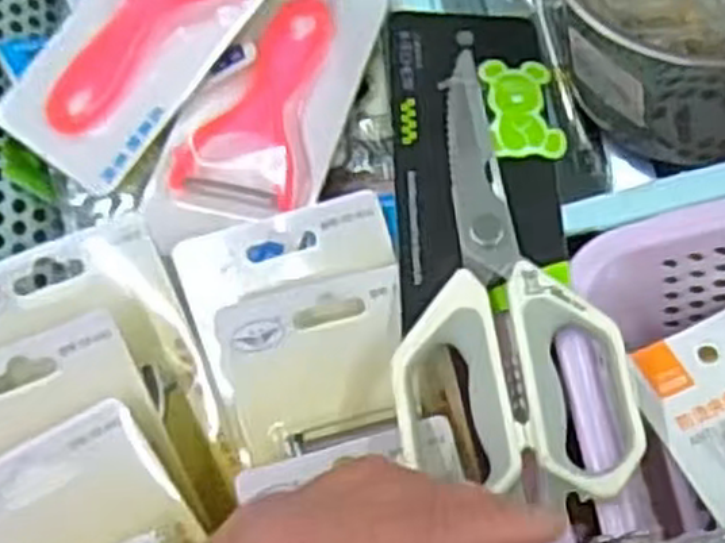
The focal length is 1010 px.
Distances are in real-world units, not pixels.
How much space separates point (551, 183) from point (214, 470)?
19.3 cm

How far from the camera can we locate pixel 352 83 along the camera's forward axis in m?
0.535

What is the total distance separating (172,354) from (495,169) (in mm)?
160

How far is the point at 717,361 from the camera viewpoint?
0.446 meters

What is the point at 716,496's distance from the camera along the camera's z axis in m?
0.412

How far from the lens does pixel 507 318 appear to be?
41.9 centimetres

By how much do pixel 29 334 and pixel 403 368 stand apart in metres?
0.163

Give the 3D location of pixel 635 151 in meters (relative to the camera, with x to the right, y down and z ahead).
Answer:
(0.144, -0.064, 0.518)

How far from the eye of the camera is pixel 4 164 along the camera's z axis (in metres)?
0.568

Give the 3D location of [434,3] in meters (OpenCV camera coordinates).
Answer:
(0.037, -0.133, 0.503)

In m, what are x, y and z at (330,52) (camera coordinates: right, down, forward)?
(-0.014, -0.115, 0.543)

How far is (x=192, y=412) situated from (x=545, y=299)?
160 mm

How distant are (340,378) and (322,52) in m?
0.193

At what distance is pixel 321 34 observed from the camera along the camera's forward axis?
1.813ft

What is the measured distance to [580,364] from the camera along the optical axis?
414mm

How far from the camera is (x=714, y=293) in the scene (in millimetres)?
460

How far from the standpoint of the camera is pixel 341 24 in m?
0.549

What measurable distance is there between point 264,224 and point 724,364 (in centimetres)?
21.7
